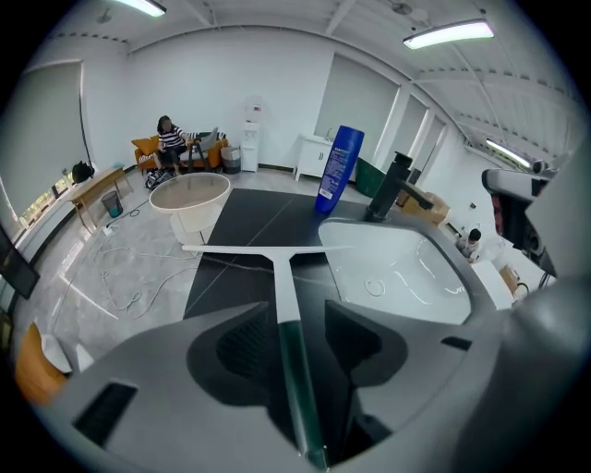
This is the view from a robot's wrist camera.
Question: camera to the spot at pixel x=211, y=158 distance pls
[millimetres] Tell me briefly.
Answer: Approximately 1728 mm.

Question: how far between the spot at pixel x=261, y=277 and the spot at pixel x=349, y=187
[millimetres] Tell me briefly.
Answer: Best guess: 2885 mm.

Question: Which is closer: the spot at pixel x=211, y=180, the spot at pixel x=226, y=297? Answer in a sentence.
Answer: It's the spot at pixel x=226, y=297.

Question: Say the depth of the spot at pixel x=316, y=173. [millimetres] Tell me briefly.
Answer: Roughly 2291 mm.

Question: Estimate how far the spot at pixel x=226, y=297 lies from the spot at pixel x=316, y=173 in the physical scene. [millimetres] Tell me briefly.
Answer: About 2489 mm.

Question: Say the depth of the spot at pixel x=261, y=277. [millimetres] Tell me briefly.
Answer: About 158 mm.

